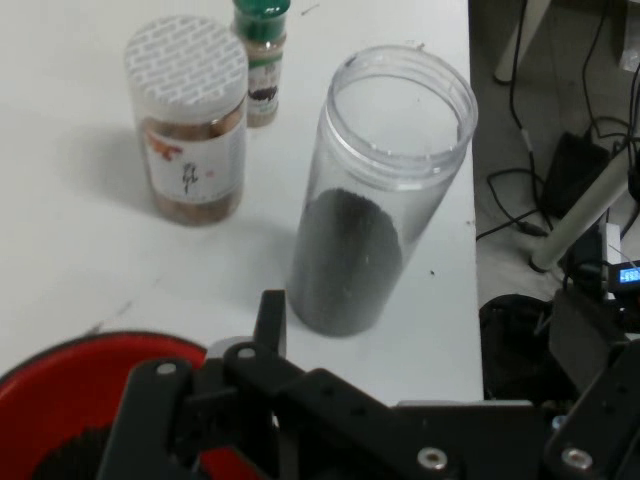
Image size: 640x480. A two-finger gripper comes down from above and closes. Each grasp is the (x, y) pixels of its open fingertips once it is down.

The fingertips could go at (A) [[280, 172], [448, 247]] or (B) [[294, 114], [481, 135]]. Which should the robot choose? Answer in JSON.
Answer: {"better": "B", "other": "slips"}

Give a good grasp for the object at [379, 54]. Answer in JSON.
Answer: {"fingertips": [[298, 117], [479, 179]]}

